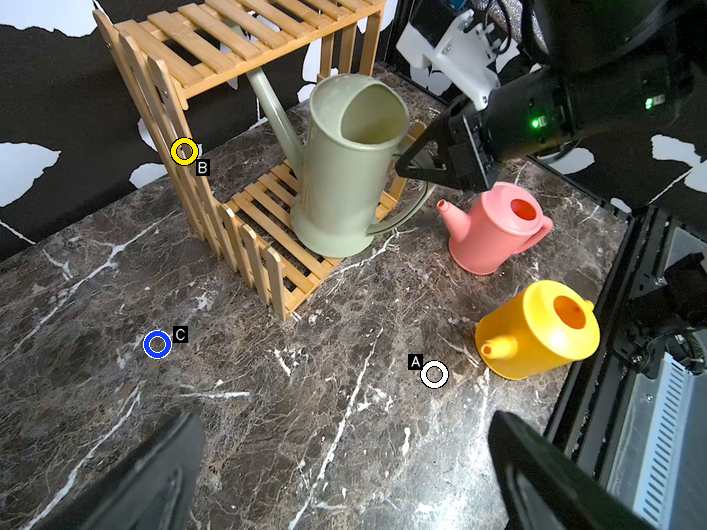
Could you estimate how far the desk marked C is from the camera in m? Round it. Approximately 0.39 metres.
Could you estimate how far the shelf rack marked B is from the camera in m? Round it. Approximately 0.28 metres.
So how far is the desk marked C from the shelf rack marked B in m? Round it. Approximately 0.26 metres.
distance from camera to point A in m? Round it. Approximately 0.43 metres.
